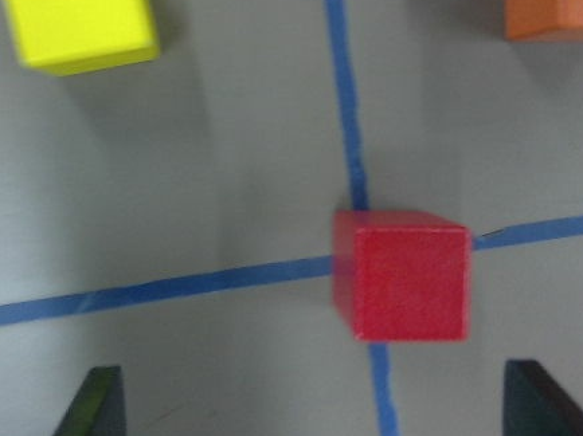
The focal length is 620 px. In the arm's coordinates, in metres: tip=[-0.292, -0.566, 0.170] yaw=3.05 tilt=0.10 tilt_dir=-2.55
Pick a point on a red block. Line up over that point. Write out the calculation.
Red block: at (400, 262)
Going straight down, the gripper lands at: (259, 246)
Offset right in the image ≈ 0.062 m
Offset up in the image ≈ 0.000 m
Image right, in the arm's axes = (cos(yaw), sin(yaw)) = (cos(3.05), sin(3.05)) = (-0.996, 0.091)
Image up, in the arm's axes = (-sin(yaw), cos(yaw)) = (-0.091, -0.996)
Move = offset right * image right + offset up * image up = 0.062 * (-0.996, 0.091) + 0.000 * (-0.091, -0.996) = (-0.062, 0.006) m
Target = tip + move = (-0.292, -0.566) + (-0.062, 0.006) = (-0.354, -0.560) m
Length of the move = sqrt((-0.062)^2 + 0.006^2) = 0.062 m
Lined up to begin with (within 0.02 m)? 0.062 >= 0.02, so no
